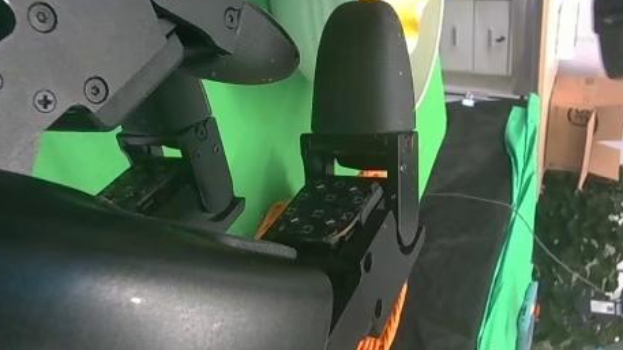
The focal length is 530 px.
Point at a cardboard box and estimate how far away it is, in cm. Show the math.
Position in the image: (588, 104)
Endpoints: (578, 171), (595, 75)
Apparent size = sqrt((595 - 578)^2 + (171 - 75)^2) = 97 px
Physical size: about 42.0 cm
Distance from the camera = focal length * physical size / apparent size = 530 * 42.0 / 97 = 229.5 cm
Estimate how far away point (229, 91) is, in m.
0.377
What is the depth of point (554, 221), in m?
4.159
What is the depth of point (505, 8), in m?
2.014
